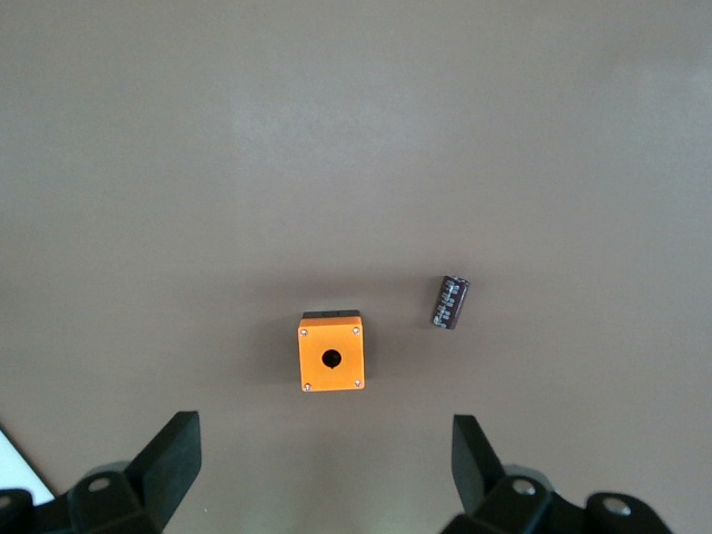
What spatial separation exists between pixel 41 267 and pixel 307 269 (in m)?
0.323

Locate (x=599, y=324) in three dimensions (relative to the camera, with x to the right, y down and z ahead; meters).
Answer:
(0.315, 0.073, 0.561)

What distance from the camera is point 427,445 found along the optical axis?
58.4 centimetres

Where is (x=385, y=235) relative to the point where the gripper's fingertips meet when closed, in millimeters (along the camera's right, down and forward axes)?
(43, -101, 364)

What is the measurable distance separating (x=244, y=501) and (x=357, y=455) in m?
0.170

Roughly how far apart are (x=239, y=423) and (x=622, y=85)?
0.635 meters

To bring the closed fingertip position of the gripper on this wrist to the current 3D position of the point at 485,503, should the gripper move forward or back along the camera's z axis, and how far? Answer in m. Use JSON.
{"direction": "back", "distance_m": 0.062}

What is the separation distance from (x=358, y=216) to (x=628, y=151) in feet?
1.108

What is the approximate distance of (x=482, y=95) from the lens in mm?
501

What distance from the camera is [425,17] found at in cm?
48.3

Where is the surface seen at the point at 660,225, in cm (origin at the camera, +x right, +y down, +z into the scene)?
(38.1, -5.5, 53.9)

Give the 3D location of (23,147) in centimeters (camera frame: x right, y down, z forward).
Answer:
(-38.6, -14.0, 49.2)

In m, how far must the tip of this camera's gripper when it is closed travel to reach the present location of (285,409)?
0.430

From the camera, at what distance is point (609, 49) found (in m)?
0.497

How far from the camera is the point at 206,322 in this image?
540 millimetres

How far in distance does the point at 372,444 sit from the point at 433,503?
128 mm

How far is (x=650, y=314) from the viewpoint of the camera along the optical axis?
1.841 ft

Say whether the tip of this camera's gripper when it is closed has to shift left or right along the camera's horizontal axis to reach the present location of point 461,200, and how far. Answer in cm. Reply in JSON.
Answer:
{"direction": "right", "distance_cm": 13.5}

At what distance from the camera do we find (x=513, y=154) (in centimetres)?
51.5

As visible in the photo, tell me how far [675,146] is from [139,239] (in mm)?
662

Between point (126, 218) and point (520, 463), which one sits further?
point (520, 463)

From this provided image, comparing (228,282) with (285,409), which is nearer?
(228,282)

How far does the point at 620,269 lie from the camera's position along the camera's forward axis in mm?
548

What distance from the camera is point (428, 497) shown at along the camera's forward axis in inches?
23.58

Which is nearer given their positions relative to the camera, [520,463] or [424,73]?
[424,73]
